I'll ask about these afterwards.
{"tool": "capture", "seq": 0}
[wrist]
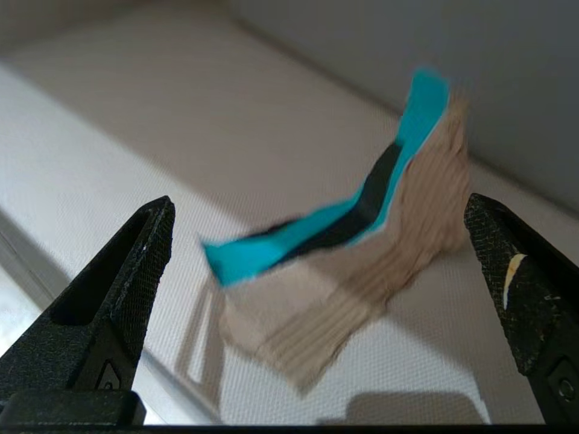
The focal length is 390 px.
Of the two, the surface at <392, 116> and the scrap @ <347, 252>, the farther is the surface at <392, 116>.
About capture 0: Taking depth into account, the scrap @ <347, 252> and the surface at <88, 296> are 4.1 inches apart.
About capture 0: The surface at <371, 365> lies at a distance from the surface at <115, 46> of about 10.7 inches.
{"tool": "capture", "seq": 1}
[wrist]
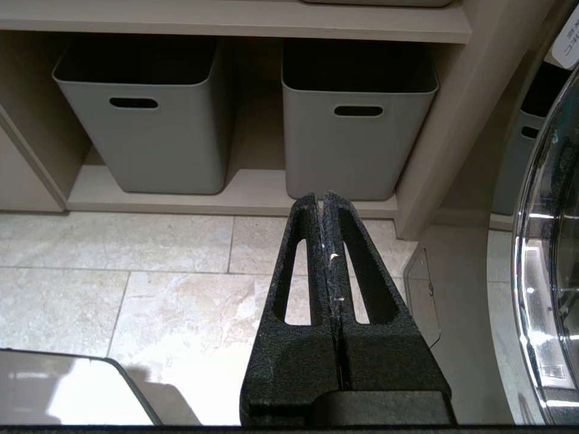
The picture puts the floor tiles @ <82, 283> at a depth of 30.2 inches.
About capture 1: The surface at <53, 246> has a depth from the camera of 31.9 inches.
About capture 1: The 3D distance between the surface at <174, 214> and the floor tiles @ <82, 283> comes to 9.0 inches.
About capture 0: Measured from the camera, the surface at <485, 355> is 5.2 inches away.
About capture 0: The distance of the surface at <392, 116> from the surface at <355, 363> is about 5.7 inches.
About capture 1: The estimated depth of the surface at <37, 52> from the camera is 27.5 inches.
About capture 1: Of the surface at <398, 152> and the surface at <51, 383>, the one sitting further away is the surface at <398, 152>.
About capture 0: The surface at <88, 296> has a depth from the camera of 3.1 inches.
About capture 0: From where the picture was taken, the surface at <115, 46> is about 10.9 inches away.
